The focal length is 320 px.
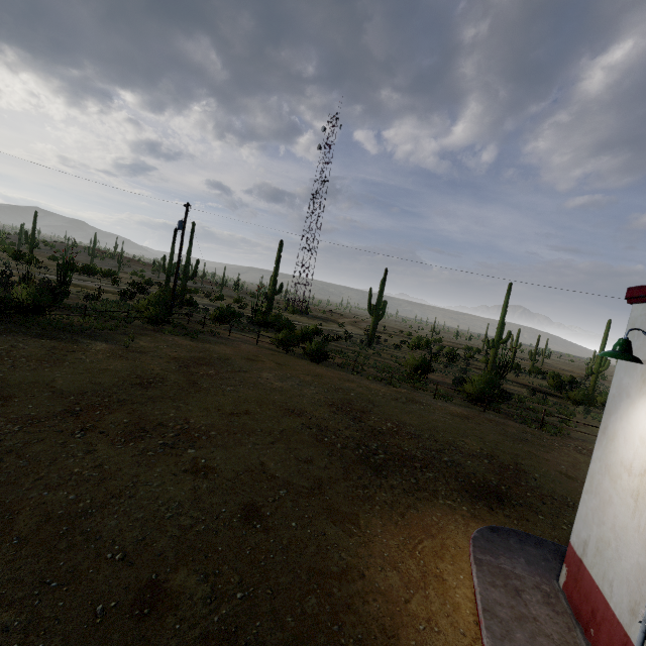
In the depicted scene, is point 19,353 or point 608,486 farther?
point 19,353

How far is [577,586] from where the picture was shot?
4.90 metres

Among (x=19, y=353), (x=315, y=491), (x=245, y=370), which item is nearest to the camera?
(x=315, y=491)

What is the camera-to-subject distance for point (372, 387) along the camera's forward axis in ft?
58.0

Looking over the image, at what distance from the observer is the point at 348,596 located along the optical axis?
14.6 ft

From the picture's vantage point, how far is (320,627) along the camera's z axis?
3938mm

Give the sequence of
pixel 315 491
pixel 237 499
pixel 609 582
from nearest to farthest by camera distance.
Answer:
pixel 609 582 → pixel 237 499 → pixel 315 491

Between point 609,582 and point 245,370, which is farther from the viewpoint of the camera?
point 245,370

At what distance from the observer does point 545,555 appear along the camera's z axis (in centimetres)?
611

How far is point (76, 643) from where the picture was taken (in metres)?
3.33

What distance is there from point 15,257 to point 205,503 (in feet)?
221

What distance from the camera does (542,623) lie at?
15.1ft

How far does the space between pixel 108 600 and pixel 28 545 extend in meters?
1.47

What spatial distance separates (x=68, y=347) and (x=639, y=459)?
17.0 m

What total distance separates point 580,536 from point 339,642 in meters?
4.11

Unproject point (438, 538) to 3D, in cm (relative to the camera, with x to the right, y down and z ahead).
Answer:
(217, 404, 606)

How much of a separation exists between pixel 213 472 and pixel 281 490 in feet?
4.71

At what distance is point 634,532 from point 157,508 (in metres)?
6.75

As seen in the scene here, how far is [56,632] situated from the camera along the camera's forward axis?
3.38 m

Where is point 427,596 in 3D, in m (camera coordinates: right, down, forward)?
(1.54, 4.03, 4.76)

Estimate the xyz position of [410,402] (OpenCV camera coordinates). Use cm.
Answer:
(431, 391, 1594)

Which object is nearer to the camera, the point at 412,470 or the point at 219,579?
the point at 219,579

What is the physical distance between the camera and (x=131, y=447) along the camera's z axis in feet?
22.8
